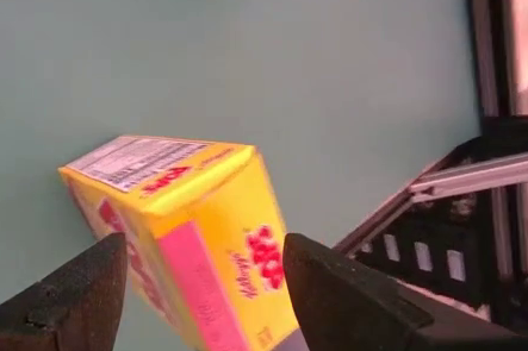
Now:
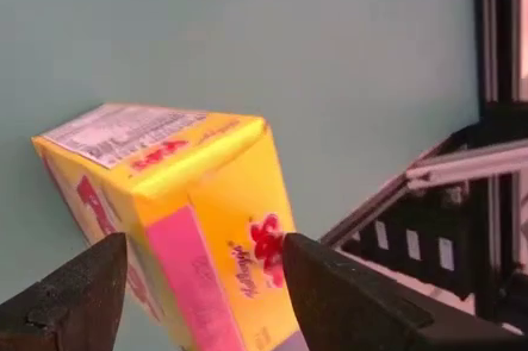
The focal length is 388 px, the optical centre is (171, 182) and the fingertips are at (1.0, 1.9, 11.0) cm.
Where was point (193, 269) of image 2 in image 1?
[198, 275]
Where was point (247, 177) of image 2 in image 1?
[241, 195]
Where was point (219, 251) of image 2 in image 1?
[220, 258]
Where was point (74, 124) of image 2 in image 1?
[95, 155]
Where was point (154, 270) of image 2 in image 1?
[166, 278]
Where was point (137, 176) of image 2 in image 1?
[148, 197]
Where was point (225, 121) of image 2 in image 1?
[222, 149]
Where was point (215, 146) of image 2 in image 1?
[212, 171]
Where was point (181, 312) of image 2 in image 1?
[189, 313]
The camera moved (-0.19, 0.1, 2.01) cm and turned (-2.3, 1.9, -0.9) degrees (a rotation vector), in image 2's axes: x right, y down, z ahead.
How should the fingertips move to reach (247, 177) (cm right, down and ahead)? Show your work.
In image 1: (241, 195)
Lens distortion: small
With the camera's turn undone = (241, 195) rotated by (2.3, -1.9, 0.9) degrees = (228, 180)
Parallax in x = 228 - 247 = -19 px
Pixels from centre = 228 - 171 = 57 px
Depth = (focal length * move right - pixels from centre * move ahead) / parallax = (388 * (-0.19) - 57 * 2.01) / (-19) = (-73.72 - 114.57) / (-19) = -188.29 / (-19) = 9.9 cm
Right of the camera = (x - centre x) * depth / focal length = (247 - 171) * 9.9 / 388 = 1.9 cm
Down from the camera = (y - centre y) * depth / focal length = (177 - 182) * 9.9 / 388 = -0.1 cm
Offset = (right, down, depth) - fingertips = (1.9, -0.1, 9.9) - (1.0, 1.9, 11.0) = (0.9, -2.0, -1.1) cm
Would closing now pinch that exact spot? no
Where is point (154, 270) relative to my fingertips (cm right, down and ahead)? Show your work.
In image 1: (166, 278)
Lens distortion: small
With the camera's turn undone = (166, 278) rotated by (2.3, -1.9, 0.9) degrees = (152, 262)
Parallax in y = 262 - 270 = -8 px, too small to triangulate
Estimated depth ≈ 10.1 cm
Right of the camera = (x - centre x) * depth / focal length = (154 - 171) * 10.1 / 388 = -0.4 cm
Down from the camera = (y - centre y) * depth / focal length = (270 - 182) * 10.1 / 388 = 2.3 cm
Offset = (right, down, depth) - fingertips = (-0.4, 2.3, 10.1) - (1.0, 1.9, 11.0) = (-1.4, 0.4, -0.9) cm
Would closing now pinch that exact spot? yes
